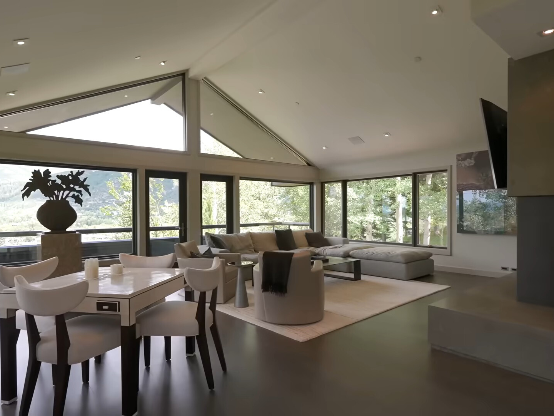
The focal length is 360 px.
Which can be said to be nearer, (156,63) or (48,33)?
(48,33)

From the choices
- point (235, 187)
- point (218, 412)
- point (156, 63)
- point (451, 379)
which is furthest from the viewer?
point (235, 187)

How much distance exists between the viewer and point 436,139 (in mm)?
7275

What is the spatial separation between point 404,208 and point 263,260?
527cm

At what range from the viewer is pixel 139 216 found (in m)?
6.41

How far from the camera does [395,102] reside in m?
6.40

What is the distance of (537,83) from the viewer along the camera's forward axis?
3.36 meters

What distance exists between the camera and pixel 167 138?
6932 millimetres

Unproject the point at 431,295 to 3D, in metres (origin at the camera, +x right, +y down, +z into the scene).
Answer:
(2.21, 1.26, 5.36)

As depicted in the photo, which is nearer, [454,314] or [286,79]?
[454,314]

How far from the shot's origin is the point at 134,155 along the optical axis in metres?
6.37

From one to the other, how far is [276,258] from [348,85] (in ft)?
12.3

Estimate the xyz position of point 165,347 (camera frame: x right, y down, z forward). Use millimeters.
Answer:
(-948, 1181, 2995)

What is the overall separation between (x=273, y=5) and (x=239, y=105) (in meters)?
3.75

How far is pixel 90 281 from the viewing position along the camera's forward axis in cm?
249

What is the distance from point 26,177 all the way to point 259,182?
15.6 feet

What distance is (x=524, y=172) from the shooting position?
11.2 ft

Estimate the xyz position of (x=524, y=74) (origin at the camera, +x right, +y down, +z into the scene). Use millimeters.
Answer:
(2236, -1216, 3438)

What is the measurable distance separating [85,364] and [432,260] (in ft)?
20.2

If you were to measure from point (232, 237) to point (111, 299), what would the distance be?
4805 millimetres

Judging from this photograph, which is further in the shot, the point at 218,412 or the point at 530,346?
the point at 530,346

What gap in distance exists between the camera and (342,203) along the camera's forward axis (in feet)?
30.8

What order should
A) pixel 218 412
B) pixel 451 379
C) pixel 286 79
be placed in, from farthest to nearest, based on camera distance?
pixel 286 79, pixel 451 379, pixel 218 412
